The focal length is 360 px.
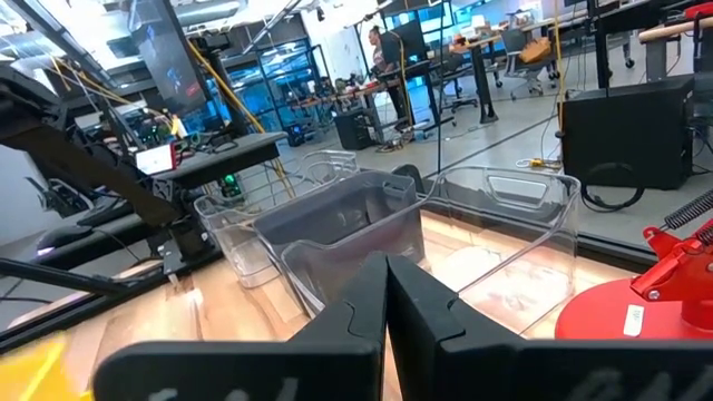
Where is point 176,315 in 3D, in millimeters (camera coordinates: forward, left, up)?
(534, 262, -170)

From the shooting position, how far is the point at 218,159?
0.959m

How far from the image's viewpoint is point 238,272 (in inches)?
21.54

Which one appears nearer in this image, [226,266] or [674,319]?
[674,319]

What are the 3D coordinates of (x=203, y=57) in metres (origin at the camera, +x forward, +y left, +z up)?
(1.125, 0.468, 0.452)

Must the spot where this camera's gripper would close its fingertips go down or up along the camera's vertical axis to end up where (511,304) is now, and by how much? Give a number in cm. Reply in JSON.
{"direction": "down", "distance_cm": 8.6}

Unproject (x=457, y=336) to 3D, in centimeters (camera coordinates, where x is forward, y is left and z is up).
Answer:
(6.0, -1.7, -2.3)

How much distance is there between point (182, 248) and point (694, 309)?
0.705m

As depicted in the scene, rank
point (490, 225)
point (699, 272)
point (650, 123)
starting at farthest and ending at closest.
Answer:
point (650, 123)
point (490, 225)
point (699, 272)

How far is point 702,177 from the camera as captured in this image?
2.025 meters

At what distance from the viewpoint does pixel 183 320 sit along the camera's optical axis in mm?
518

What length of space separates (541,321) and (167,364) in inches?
14.50

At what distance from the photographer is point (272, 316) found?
1.509ft

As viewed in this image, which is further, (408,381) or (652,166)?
(652,166)

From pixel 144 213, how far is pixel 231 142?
617 mm

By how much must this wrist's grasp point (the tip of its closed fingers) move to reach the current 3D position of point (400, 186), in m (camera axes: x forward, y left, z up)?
(0.395, -0.056, 0.039)

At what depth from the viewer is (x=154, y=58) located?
1.123 metres

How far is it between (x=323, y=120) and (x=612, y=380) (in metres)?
5.034

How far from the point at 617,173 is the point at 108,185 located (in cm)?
248.5

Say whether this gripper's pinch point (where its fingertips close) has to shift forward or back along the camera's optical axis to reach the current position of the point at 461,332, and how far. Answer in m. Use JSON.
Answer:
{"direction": "back", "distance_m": 0.048}

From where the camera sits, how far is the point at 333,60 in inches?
192.21

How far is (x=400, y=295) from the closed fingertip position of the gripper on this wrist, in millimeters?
26

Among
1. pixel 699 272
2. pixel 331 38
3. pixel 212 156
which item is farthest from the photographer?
pixel 331 38

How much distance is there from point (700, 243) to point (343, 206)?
1.258 feet

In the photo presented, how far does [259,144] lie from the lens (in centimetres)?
101.0

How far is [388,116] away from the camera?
3906mm
